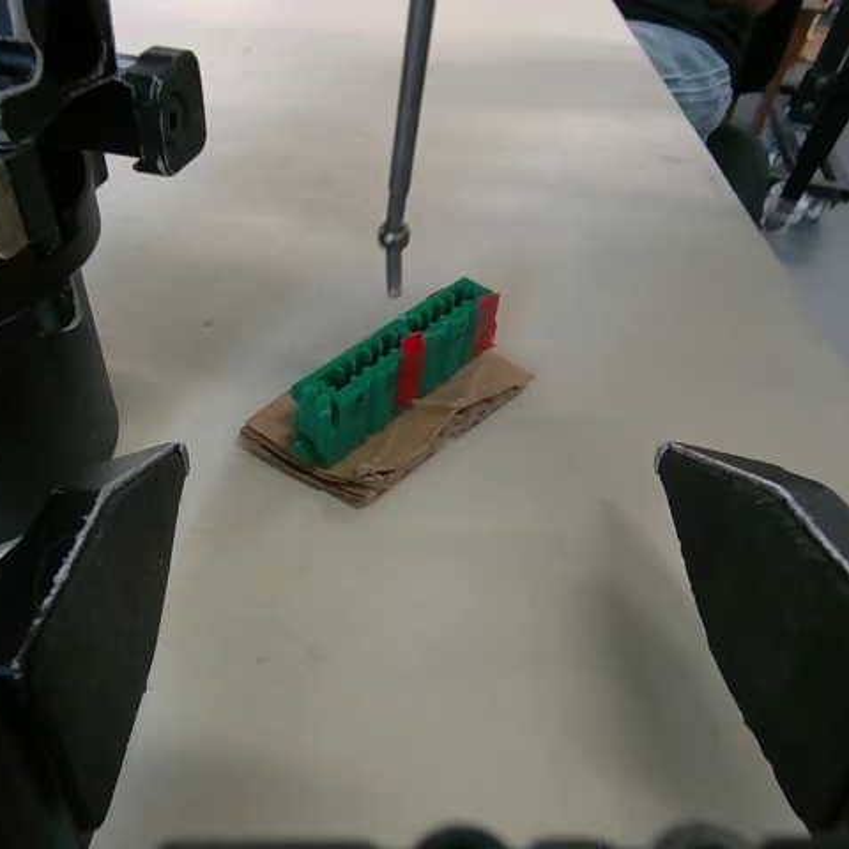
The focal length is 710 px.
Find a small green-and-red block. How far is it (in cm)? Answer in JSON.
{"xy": [347, 398], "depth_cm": 11.7}
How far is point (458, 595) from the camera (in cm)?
10.8
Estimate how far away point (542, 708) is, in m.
0.095
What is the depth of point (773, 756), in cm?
7.3
